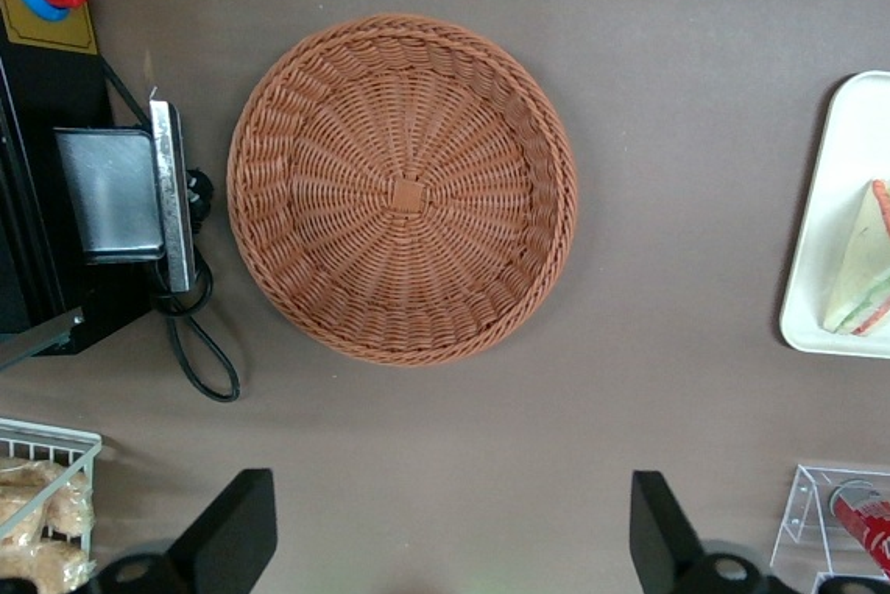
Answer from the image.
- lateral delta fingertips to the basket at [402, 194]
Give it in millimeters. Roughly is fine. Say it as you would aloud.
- seventy-five millimetres left
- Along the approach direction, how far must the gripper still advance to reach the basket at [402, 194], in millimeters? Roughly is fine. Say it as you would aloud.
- three hundred ninety-five millimetres
